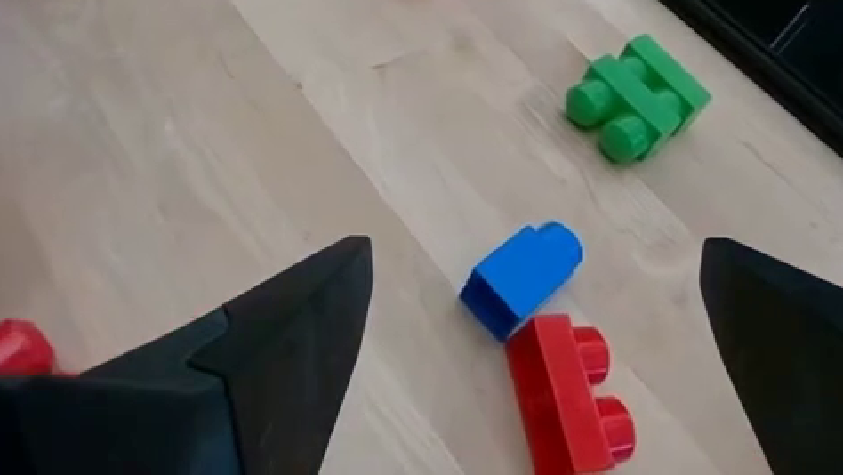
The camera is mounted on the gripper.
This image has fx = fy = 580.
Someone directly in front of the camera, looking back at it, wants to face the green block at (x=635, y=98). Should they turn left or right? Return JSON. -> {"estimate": "left"}
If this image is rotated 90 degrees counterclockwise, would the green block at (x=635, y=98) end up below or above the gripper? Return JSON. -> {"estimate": "above"}
